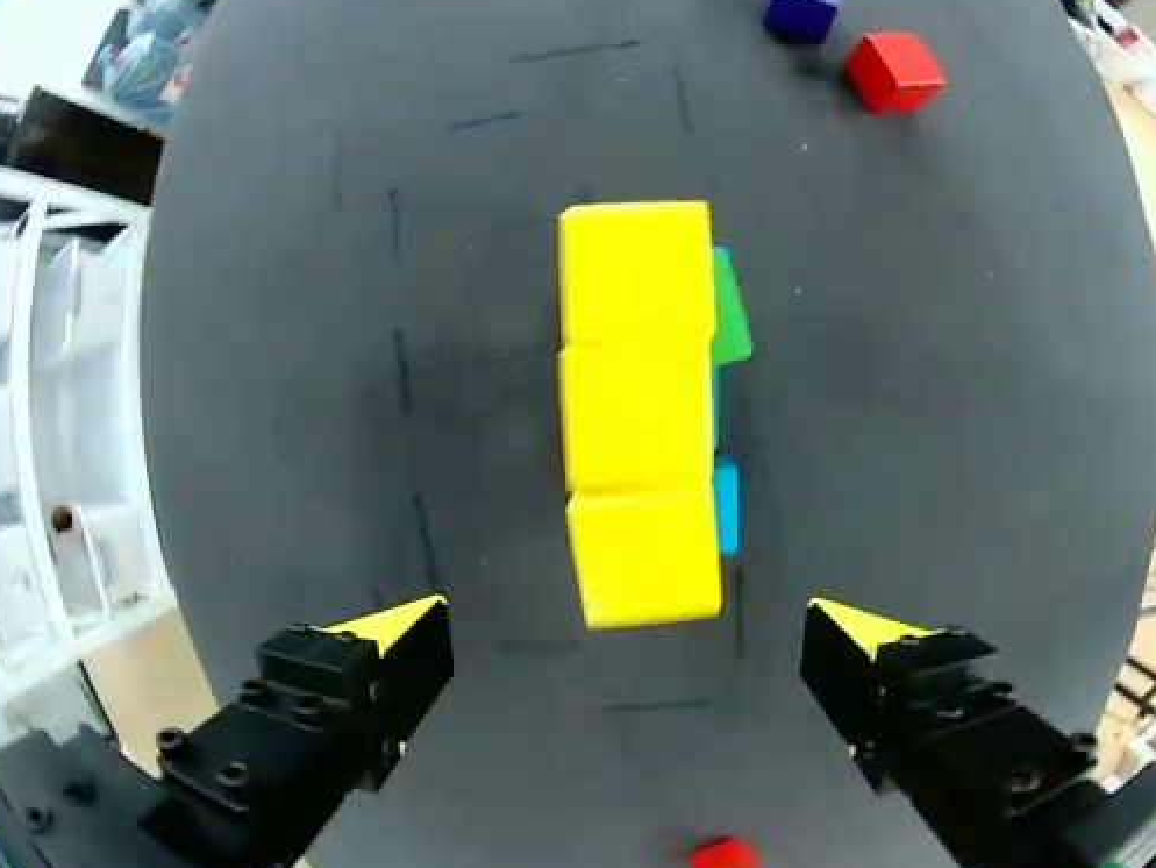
Judging by the image, how wide do you think the small yellow cube at <636, 403> is? Answer in centimeters.
Answer: 3.0 centimetres.
If you measured from the camera, would the small yellow cube at <636, 403> or the red cube at <894, 68> be closer?
Answer: The small yellow cube.
Calculate the distance from the red cube at <894, 68> to the purple cube at <796, 22>. Answer in centimeters.
Answer: 5.3 centimetres.
